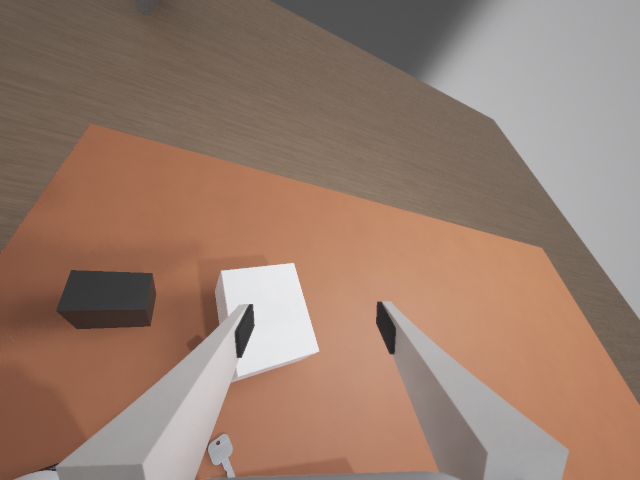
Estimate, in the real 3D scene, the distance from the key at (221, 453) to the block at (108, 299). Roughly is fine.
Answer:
Measured in 3D, the distance from the key at (221, 453) to the block at (108, 299) is 19 cm.
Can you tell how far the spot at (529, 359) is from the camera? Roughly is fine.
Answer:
The camera sees the spot at (529, 359) at a depth of 54 cm.
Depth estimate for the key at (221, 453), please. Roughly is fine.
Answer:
The distance from the camera to the key at (221, 453) is 26 cm.
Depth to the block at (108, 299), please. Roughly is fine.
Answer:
The block at (108, 299) appears at a camera distance of 24 cm.
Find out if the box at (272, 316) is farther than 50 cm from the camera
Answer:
No
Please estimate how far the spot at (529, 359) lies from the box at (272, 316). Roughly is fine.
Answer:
The vector from the spot at (529, 359) to the box at (272, 316) has a length of 57 cm.
